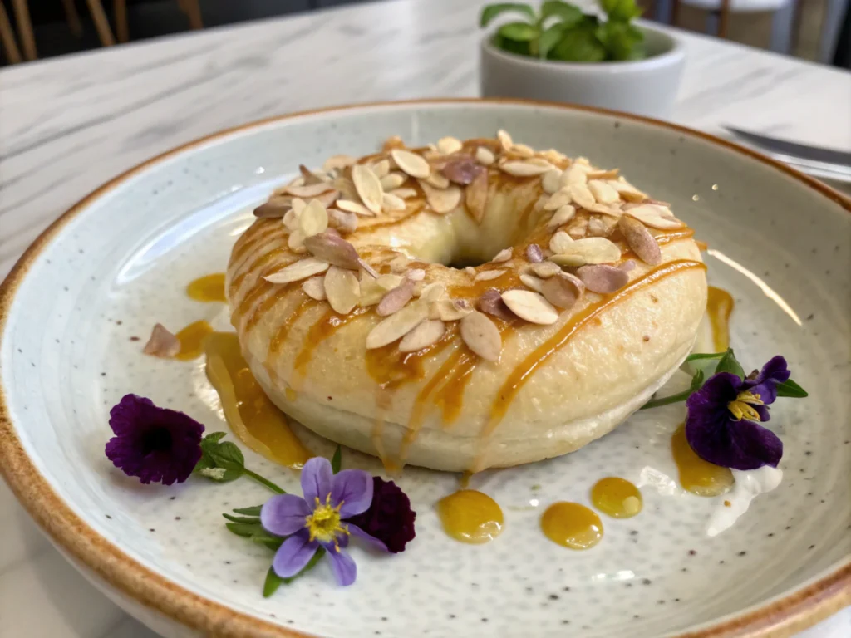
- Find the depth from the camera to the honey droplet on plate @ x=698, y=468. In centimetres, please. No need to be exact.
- around 23 cm
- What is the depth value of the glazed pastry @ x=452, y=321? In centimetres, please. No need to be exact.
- around 22 cm
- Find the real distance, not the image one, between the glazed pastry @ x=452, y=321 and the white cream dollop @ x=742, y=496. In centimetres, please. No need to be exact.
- around 7 cm
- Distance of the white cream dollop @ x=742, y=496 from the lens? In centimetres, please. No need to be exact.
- around 23 cm
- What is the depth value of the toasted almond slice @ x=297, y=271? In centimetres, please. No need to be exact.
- around 24 cm
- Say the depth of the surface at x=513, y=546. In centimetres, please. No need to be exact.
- around 22 cm
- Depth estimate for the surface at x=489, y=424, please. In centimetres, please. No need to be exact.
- around 22 cm
